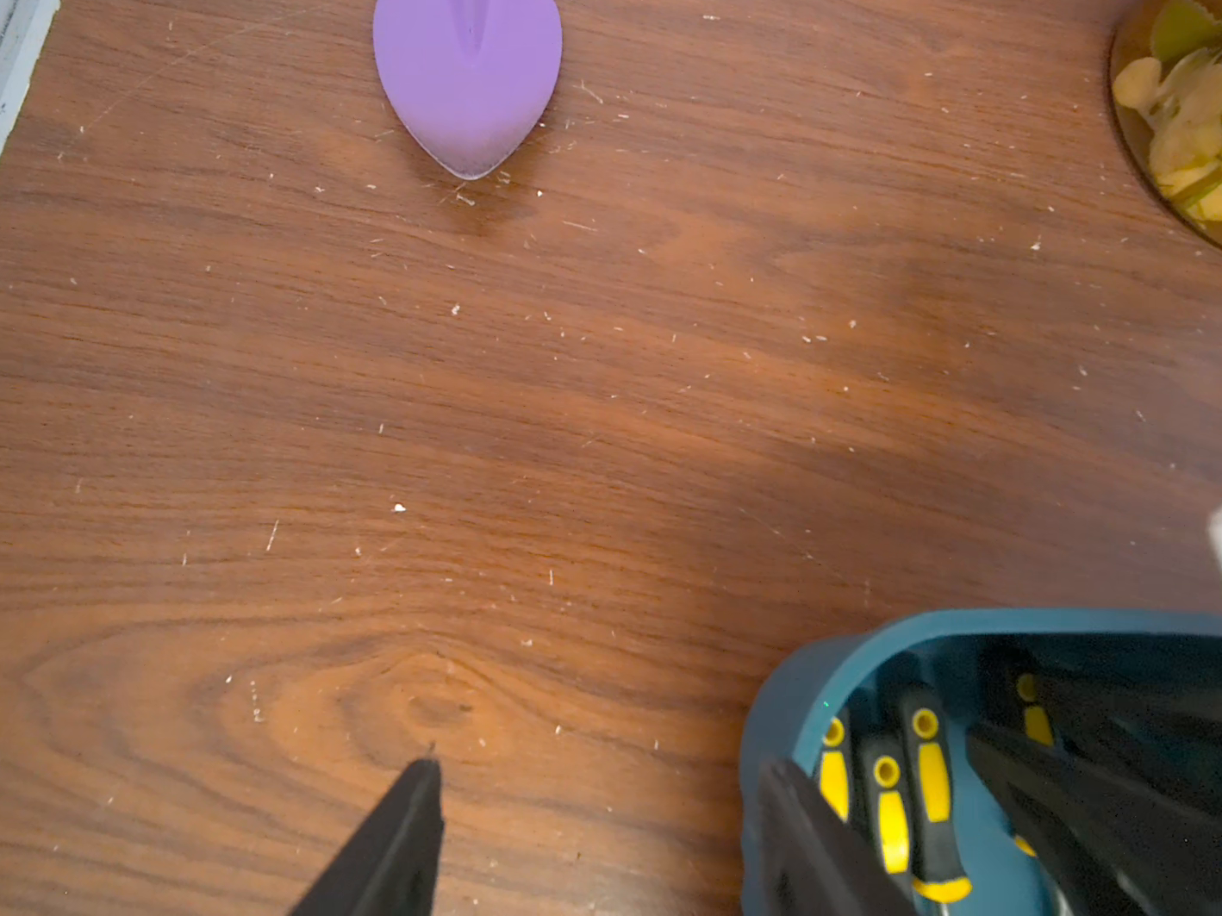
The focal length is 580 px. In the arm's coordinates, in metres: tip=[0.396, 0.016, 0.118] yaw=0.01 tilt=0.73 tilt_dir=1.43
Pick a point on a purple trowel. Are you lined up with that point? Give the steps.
Purple trowel: at (468, 27)
Going straight down, the gripper lands at: (553, 685)
Gap right in the image ~ -0.038 m
Gap up in the image ~ 0.232 m
Image right, in the arm's axes = (cos(yaw), sin(yaw)) = (cos(0.01), sin(0.01)) = (1.000, 0.010)
Image up, in the arm's axes = (-sin(yaw), cos(yaw)) = (-0.010, 1.000)
Move = gap right * image right + gap up * image up = -0.038 * (1.000, 0.010) + 0.232 * (-0.010, 1.000) = (-0.040, 0.232) m
Target = tip + move = (0.396, 0.016) + (-0.040, 0.232) = (0.356, 0.248) m
Length of the move = sqrt((-0.040)**2 + 0.232**2) = 0.235 m
Lined up (within 0.02 m)? 0.235 >= 0.02, so no
